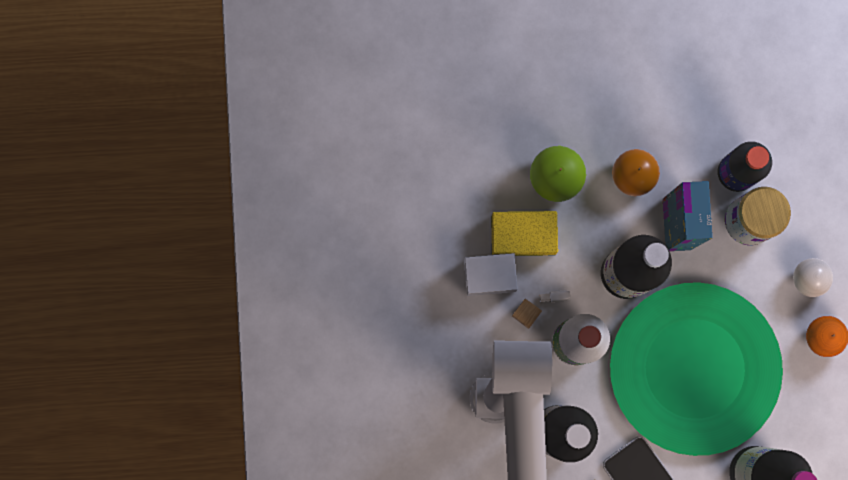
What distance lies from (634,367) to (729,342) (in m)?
0.15

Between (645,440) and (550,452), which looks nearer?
(550,452)

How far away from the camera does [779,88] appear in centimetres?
229.8

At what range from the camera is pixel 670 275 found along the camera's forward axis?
2270 mm

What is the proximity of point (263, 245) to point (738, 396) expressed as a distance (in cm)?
73.2

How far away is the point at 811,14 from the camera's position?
2.31m

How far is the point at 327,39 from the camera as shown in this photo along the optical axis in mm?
2306

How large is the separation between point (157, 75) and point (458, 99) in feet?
3.38

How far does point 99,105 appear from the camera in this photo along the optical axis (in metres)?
3.12

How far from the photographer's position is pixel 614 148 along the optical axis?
2289mm

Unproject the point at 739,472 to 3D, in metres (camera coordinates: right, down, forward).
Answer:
(0.445, 0.328, 2.168)

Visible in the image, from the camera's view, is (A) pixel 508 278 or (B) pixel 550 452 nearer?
(B) pixel 550 452

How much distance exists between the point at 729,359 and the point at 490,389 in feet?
1.65

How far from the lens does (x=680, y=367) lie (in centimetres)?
225.2

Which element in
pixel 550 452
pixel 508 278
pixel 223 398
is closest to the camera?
pixel 550 452

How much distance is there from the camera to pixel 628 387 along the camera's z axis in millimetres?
2241

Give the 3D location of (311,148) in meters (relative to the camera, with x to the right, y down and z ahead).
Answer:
(-0.168, -0.136, 2.289)
